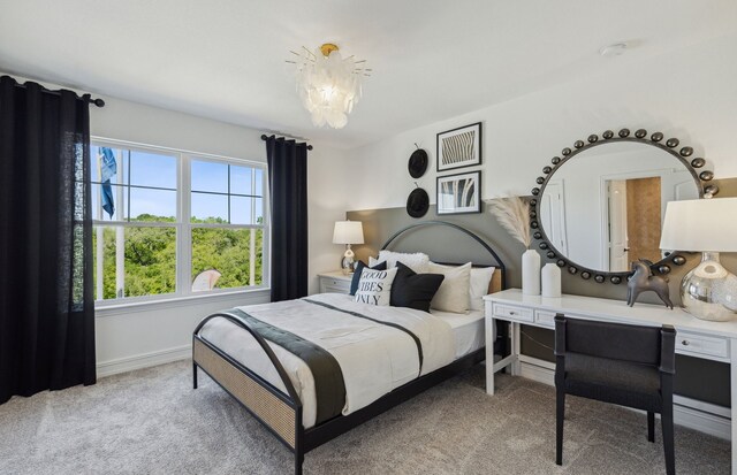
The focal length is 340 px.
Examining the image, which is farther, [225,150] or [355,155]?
[355,155]

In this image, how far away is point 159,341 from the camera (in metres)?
3.43

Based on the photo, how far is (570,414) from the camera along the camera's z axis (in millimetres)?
2387

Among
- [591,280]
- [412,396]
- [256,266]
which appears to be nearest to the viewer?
[412,396]

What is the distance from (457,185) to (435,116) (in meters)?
0.76

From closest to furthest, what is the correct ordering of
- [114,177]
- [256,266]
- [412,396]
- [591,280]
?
[412,396]
[591,280]
[114,177]
[256,266]

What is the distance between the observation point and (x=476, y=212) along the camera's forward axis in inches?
135

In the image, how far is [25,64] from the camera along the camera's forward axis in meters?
2.55

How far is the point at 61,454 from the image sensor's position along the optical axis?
1.97 meters

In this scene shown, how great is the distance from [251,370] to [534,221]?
8.26 ft

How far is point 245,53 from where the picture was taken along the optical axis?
7.76 ft

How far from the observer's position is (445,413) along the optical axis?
94.3 inches

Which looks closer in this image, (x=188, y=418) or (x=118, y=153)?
(x=188, y=418)

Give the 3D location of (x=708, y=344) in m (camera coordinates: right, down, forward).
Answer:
(1.78, 0.56, 1.80)

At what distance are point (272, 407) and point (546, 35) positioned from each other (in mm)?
2723

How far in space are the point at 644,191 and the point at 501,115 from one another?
134cm

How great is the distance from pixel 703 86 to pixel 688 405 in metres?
2.10

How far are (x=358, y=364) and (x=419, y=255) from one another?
1.84 meters

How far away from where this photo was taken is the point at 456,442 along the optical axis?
6.79 ft

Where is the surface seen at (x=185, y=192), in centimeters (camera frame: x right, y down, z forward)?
(-195, -48, 366)

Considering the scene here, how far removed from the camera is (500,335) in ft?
10.0

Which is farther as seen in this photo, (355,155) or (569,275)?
(355,155)

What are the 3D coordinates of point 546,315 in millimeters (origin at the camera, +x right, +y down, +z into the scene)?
(1241, 546, 2393)
